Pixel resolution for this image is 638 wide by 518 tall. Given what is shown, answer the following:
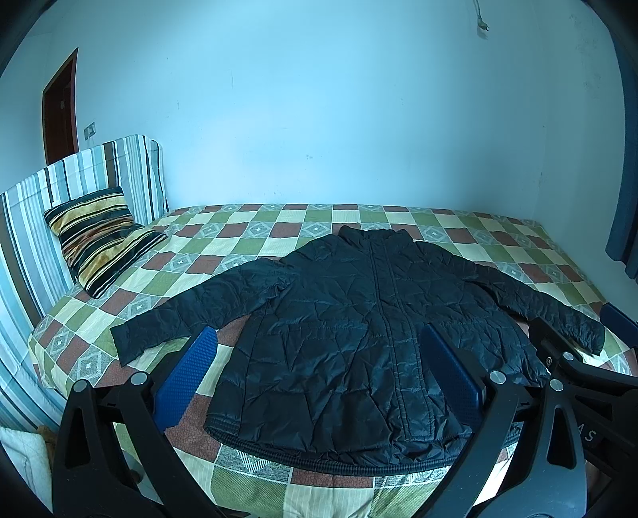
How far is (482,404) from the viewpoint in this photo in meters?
0.06

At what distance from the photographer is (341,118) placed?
0.62 metres

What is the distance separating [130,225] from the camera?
54.7 cm

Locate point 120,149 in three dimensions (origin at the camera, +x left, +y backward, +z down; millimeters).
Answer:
(633, -544, -359)

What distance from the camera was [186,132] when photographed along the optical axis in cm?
66.7

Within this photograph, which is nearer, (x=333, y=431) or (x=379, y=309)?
(x=333, y=431)

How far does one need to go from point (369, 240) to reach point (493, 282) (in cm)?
27.1

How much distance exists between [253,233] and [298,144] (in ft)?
1.00

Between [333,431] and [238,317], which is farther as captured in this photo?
[238,317]

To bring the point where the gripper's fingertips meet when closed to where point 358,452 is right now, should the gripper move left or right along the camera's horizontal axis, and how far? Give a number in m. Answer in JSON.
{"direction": "right", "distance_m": 0.034}

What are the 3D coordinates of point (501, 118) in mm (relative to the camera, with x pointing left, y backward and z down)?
(-595, -531, -464)

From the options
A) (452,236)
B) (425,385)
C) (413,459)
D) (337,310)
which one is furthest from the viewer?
(452,236)

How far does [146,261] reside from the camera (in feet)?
1.62

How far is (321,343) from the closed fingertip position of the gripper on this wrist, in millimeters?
160

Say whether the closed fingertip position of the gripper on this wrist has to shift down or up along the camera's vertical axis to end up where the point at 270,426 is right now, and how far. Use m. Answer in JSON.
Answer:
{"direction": "down", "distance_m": 0.114}

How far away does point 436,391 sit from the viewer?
0.684ft

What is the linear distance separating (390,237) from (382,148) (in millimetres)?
314

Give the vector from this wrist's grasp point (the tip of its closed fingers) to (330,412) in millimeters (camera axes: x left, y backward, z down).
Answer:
(-12, -68, 104)

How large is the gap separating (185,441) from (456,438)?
0.858 feet

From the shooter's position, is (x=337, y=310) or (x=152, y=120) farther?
(x=152, y=120)

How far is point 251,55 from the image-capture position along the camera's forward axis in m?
0.53

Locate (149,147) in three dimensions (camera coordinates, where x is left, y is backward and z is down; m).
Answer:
(0.591, -0.655, -0.402)

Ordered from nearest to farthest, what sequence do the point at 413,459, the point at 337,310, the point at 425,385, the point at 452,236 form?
the point at 413,459, the point at 425,385, the point at 337,310, the point at 452,236

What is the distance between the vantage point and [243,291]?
376 millimetres

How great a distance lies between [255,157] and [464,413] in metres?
0.79

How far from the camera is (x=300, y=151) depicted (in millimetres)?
688

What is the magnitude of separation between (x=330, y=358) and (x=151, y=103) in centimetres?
97.2
